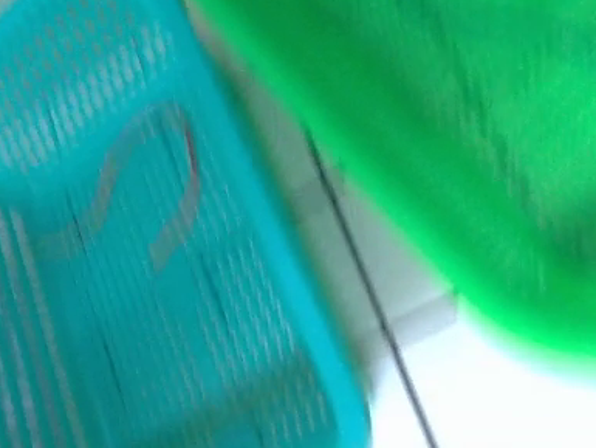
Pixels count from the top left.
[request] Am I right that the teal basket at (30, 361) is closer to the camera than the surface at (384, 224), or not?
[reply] no
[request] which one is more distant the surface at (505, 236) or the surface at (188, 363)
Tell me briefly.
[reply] The surface at (188, 363) is further away.
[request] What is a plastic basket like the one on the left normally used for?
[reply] holding or storing things
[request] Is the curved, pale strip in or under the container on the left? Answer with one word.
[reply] In
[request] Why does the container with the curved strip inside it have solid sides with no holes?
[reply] It doesn't have solid sides; they are full of small holes or slots.
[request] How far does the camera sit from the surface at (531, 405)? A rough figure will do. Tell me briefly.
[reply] I'd estimate 0.29 m.
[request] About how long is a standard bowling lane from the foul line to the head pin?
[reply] It is about 18 metres, or 60 feet, long.
